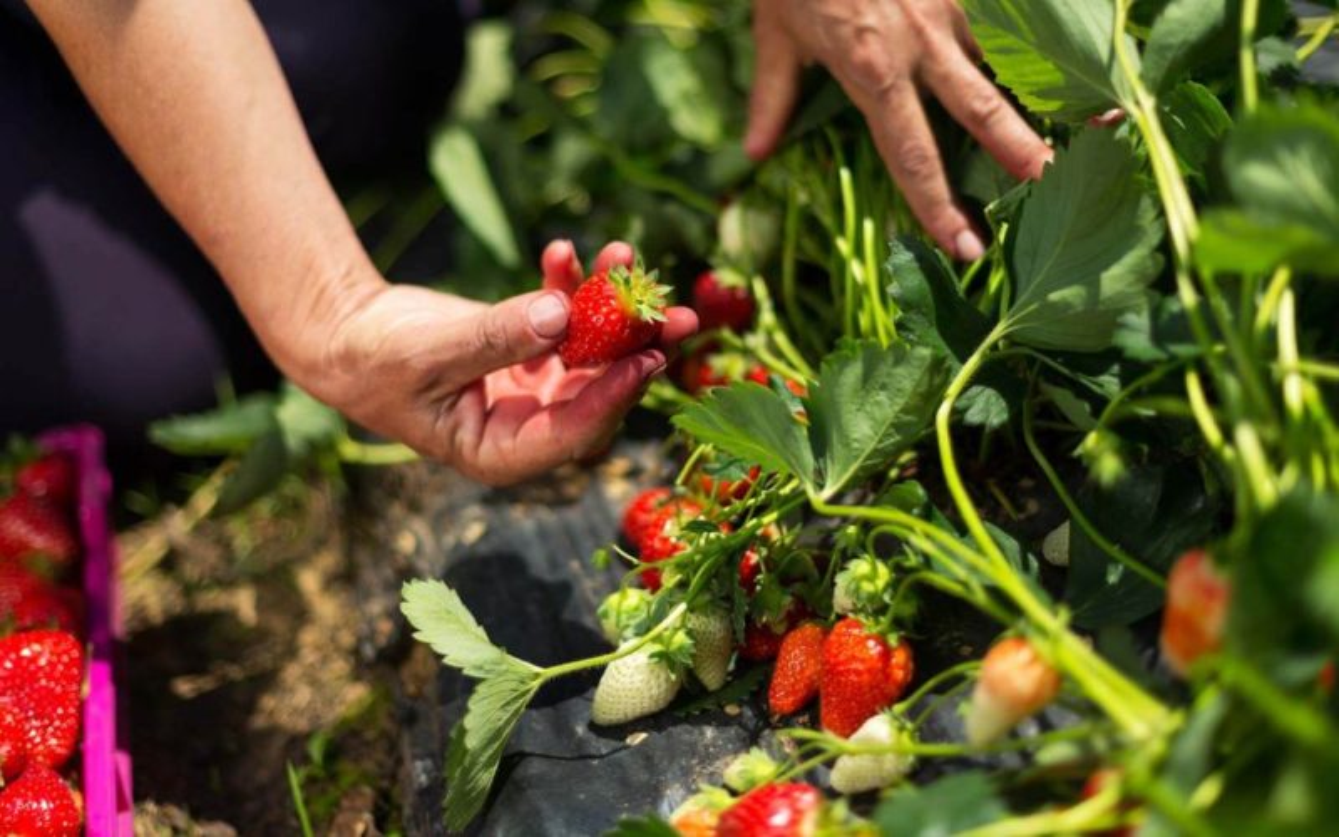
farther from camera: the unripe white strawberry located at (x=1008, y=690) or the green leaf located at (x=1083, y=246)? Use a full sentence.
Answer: Of the unripe white strawberry located at (x=1008, y=690) and the green leaf located at (x=1083, y=246), the camera is farther from the green leaf.
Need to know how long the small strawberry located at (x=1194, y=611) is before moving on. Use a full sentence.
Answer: The longest side of the small strawberry located at (x=1194, y=611) is approximately 33 mm.
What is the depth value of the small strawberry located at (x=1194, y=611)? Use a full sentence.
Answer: From the lens, the small strawberry located at (x=1194, y=611) is about 508 mm away.
